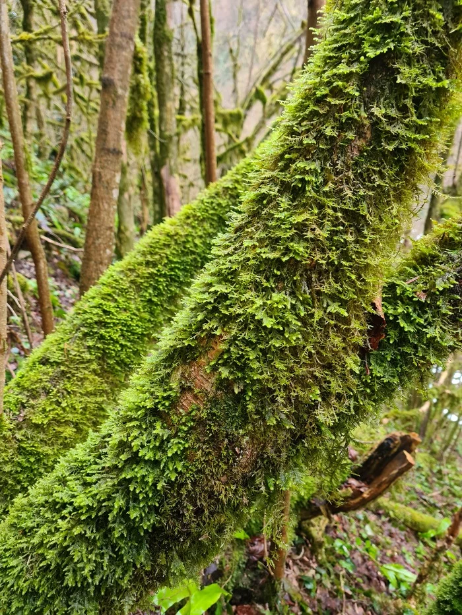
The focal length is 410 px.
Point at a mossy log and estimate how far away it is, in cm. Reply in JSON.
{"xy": [367, 476], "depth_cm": 121.9}
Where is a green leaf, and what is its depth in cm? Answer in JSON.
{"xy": [202, 600], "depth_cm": 79.4}
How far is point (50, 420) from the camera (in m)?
0.874
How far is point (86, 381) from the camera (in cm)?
92.2
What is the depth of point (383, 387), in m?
0.647
